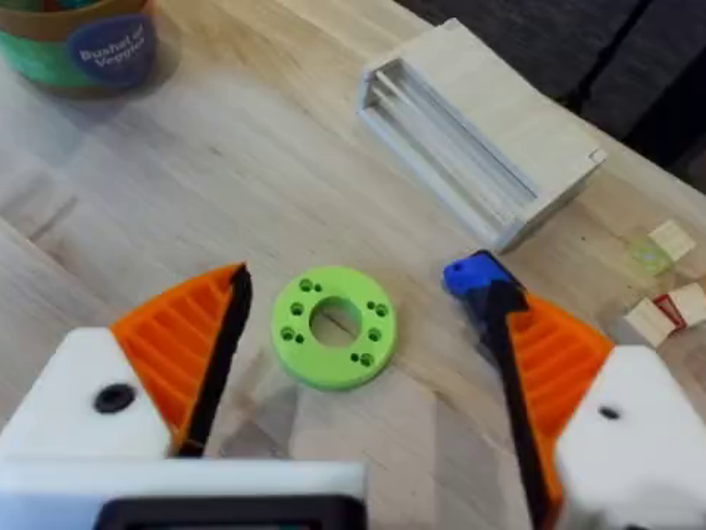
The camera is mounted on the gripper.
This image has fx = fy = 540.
> How far is the lime-green disc at (333, 324) from me, looking through this camera in cm? Tell me briefly.
It's about 39.5 cm away.
> How far is the slotted wooden box at (475, 130) from me, looking through this camera in cm? Tell me briefly.
It's about 42.4 cm away.
> How far is point (561, 158) from me, looking through this camera in cm? Tell me briefly.
It's about 42.3 cm away.
> How far is point (215, 427) from me, looking through this camera in cm? Tell me briefly.
It's about 35.5 cm away.
